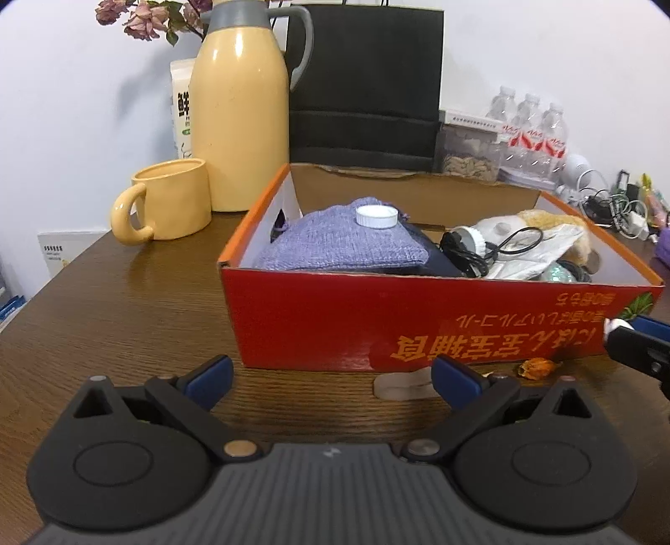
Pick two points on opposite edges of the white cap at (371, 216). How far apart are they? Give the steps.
Real size ≈ 2.9 cm
Opposite edges: (356, 216), (398, 216)
Size in pixels = 398 - 356 = 42 px
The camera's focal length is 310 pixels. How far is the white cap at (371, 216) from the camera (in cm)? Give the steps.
Depth = focal length · real size / size in pixels = 310 · 2.9 / 42 = 21.4 cm
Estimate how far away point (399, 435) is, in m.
0.144
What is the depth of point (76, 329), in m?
0.191
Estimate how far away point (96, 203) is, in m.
0.679
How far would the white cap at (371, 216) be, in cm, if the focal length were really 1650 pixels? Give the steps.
Depth = focal length · real size / size in pixels = 1650 · 2.9 / 42 = 113.9 cm
